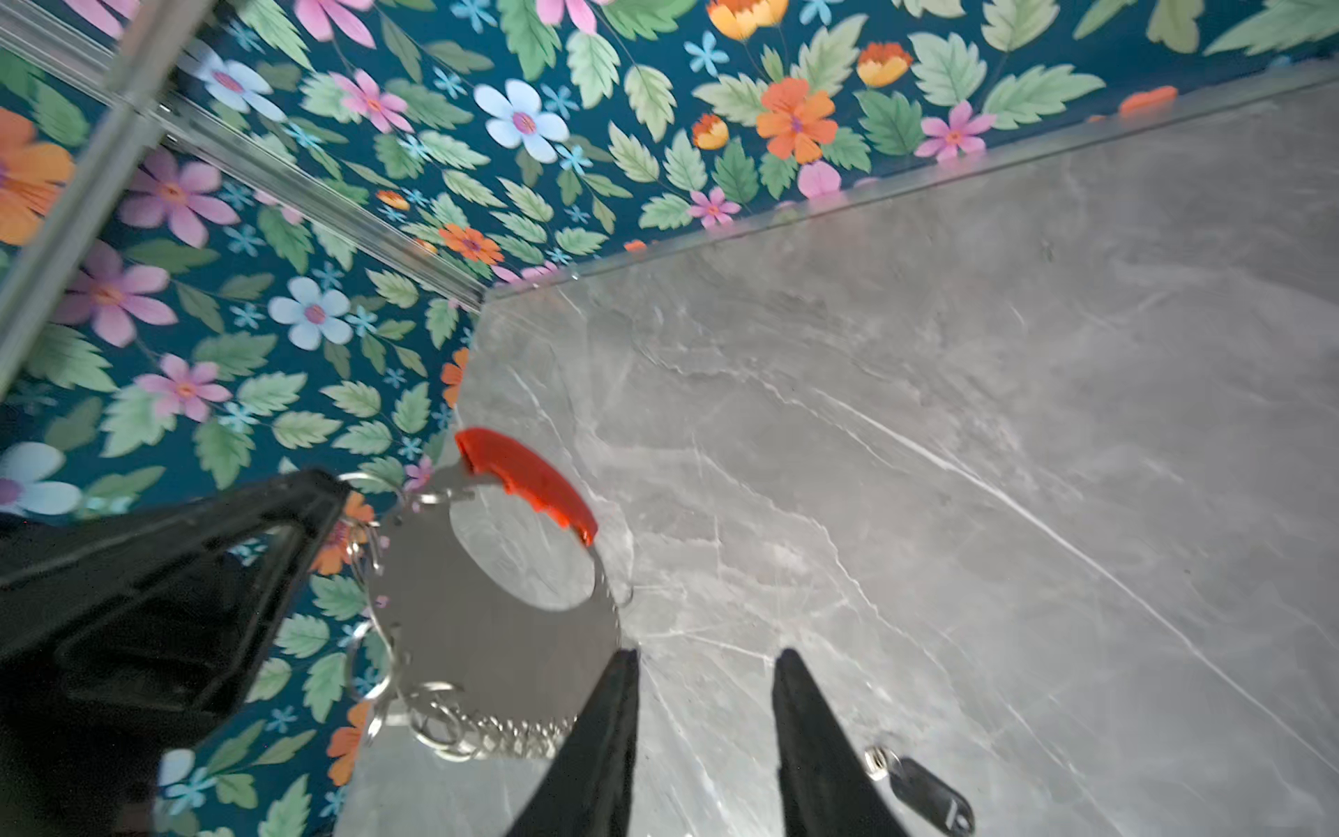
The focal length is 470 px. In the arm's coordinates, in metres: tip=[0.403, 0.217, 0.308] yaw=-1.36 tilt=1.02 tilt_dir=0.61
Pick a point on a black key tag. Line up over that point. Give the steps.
Black key tag: pixel (932, 794)
Where the gripper would land: (930, 646)
Gap right in the picture ≈ -0.015 m
Gap up in the picture ≈ -0.078 m
Picture right, in the arm's axes = (cos(yaw), sin(yaw)) = (cos(-1.36), sin(-1.36)) = (0.209, -0.978)
Picture up, in the arm's axes = (-sin(yaw), cos(yaw)) = (0.978, 0.209)
Move = gap right × picture right + gap up × picture up = -0.015 × (0.209, -0.978) + (-0.078) × (0.978, 0.209) = (-0.079, -0.002) m
Goal = tip + move = (0.403, 0.217) + (-0.079, -0.002) = (0.324, 0.215) m
Distance to move = √((-0.079)² + (-0.002)²) = 0.079 m
Lined up before the move (within 0.02 m)? 0.079 ≥ 0.02, so no
